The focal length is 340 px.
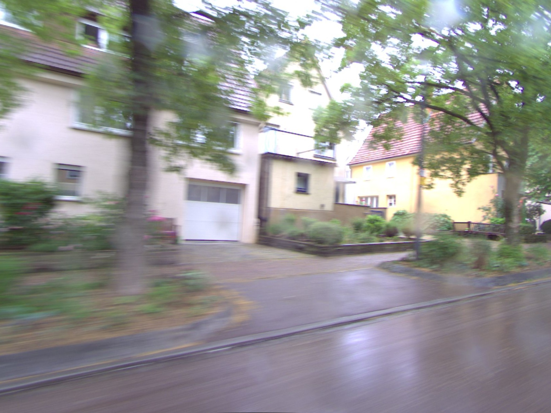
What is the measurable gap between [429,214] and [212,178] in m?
15.0

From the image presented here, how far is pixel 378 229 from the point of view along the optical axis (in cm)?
1536

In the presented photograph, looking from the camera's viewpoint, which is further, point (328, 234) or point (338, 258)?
point (328, 234)

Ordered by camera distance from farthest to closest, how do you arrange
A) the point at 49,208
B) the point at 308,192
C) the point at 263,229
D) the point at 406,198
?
the point at 406,198 → the point at 308,192 → the point at 263,229 → the point at 49,208

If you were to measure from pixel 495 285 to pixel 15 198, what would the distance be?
10.5 m

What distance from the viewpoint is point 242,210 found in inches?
542

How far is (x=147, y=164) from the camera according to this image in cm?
478

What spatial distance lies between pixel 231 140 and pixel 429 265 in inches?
216

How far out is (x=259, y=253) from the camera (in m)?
10.1

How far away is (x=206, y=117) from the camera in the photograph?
505cm

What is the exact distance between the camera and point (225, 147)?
5959 millimetres

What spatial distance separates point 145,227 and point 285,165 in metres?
10.3

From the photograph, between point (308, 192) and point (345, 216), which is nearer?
point (308, 192)

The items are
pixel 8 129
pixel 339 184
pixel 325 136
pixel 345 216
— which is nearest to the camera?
pixel 8 129

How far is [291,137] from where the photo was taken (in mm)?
18869

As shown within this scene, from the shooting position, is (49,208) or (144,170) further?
(49,208)

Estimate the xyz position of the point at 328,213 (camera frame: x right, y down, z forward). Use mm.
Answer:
(2420, 314, 15828)

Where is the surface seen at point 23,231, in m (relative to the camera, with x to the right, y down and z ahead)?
(-5.51, 0.52, 7.18)

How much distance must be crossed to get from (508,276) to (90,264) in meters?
9.29

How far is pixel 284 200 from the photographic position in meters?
14.6

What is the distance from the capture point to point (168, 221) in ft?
39.2

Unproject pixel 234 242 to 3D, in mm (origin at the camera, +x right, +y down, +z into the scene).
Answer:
(-1588, 1324, 13062)

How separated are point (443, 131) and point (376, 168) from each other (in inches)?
637
